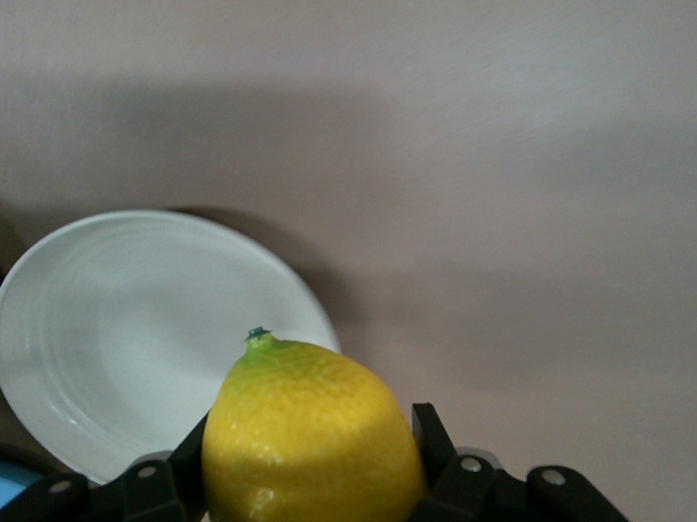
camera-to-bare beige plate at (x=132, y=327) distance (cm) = 23
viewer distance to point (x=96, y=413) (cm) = 25
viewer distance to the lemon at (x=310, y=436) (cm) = 10
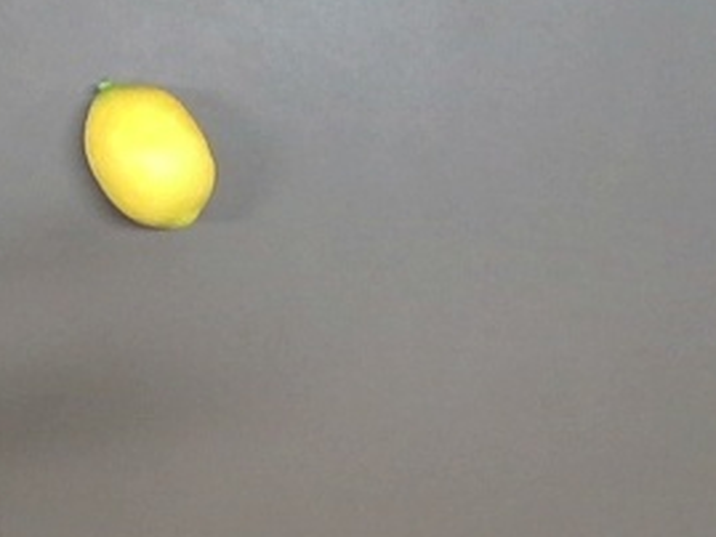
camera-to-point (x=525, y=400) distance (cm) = 67
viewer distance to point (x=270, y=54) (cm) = 60
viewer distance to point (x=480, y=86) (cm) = 63
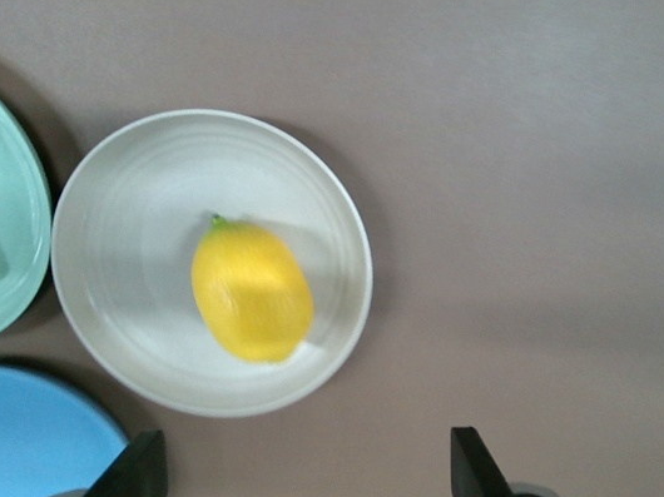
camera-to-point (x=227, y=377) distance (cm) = 33
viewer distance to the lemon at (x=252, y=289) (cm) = 25
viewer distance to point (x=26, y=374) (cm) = 33
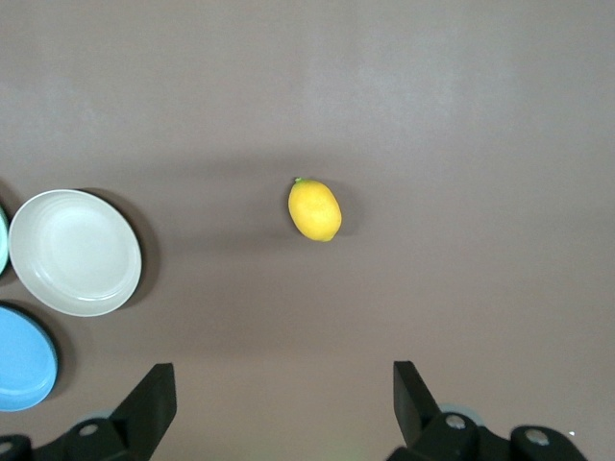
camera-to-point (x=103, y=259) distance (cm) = 55
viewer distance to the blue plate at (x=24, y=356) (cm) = 59
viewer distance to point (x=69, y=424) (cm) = 64
